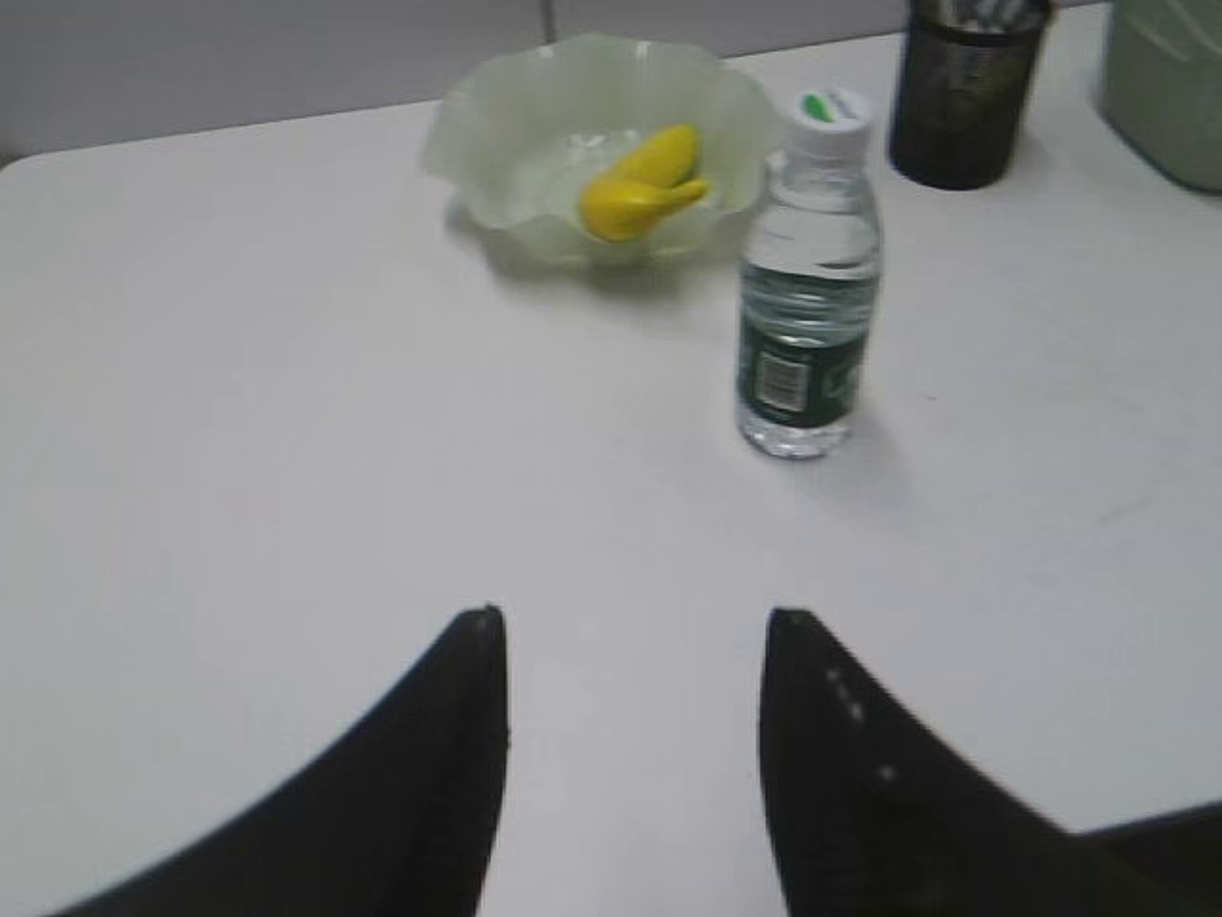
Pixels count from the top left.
Could you tell me the width of the bottle? Round it.

about 6 cm

I'd like the distance from the camera to the plate. Round it.

about 61 cm

